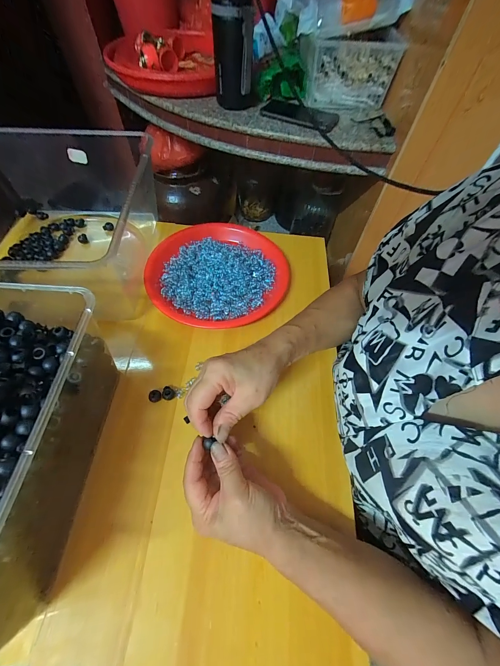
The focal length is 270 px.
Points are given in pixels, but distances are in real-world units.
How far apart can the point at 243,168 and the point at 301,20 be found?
1.510 ft

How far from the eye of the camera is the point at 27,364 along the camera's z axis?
0.257 meters

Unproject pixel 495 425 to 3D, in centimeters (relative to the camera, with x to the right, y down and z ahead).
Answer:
(17.2, 6.5, 19.2)

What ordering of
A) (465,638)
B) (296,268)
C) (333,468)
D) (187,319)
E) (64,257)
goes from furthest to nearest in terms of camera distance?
(296,268), (64,257), (187,319), (333,468), (465,638)

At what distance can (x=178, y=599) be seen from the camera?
0.855 feet

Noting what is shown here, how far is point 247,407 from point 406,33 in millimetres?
893

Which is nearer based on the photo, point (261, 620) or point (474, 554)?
point (474, 554)

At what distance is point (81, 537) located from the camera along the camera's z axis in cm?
27.6

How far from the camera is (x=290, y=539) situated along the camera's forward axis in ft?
0.793

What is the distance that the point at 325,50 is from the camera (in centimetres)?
59.0

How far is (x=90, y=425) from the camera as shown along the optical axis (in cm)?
30.4

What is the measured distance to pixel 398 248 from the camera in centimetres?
30.2

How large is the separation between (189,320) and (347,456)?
26.4cm

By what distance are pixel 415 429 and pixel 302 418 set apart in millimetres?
165

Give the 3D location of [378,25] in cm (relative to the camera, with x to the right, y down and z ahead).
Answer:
(29.6, -70.8, 63.0)

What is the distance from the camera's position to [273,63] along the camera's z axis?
64.1 centimetres

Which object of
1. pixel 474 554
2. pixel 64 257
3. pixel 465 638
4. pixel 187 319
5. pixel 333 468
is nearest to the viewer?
pixel 474 554

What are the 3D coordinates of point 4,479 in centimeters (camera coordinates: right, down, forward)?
(-17.9, 10.7, 20.0)

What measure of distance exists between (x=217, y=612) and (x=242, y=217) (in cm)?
134.8

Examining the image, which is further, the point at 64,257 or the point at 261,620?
the point at 64,257

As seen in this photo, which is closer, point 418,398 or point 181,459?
point 418,398

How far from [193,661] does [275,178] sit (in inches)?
52.28

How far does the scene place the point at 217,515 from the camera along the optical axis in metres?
0.247
